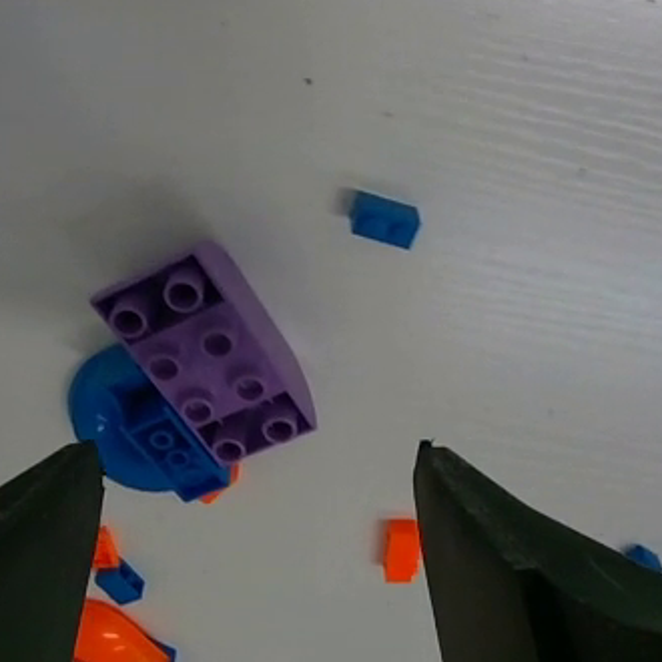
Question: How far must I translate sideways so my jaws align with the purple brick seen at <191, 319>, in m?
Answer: 0.018 metres left

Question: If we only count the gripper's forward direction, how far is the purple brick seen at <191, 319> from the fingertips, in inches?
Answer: 2.1 inches

